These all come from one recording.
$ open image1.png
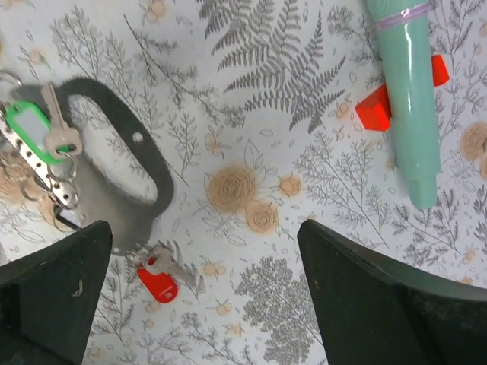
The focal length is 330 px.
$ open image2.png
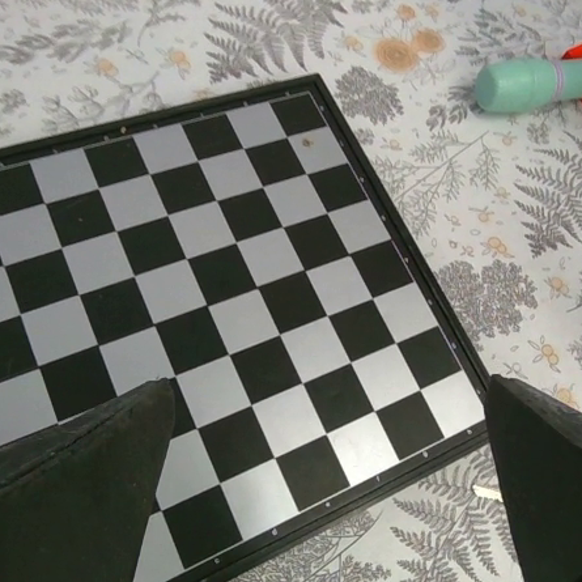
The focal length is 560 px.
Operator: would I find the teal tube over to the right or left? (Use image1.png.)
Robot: right
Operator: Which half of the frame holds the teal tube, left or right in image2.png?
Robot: right
